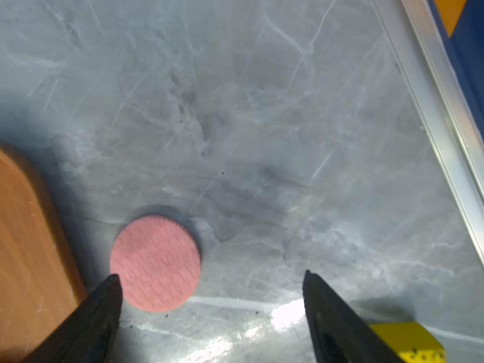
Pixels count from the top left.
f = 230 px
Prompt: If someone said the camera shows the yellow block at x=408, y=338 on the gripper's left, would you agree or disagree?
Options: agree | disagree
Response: disagree

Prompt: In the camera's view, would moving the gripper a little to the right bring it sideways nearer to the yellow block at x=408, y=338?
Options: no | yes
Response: yes

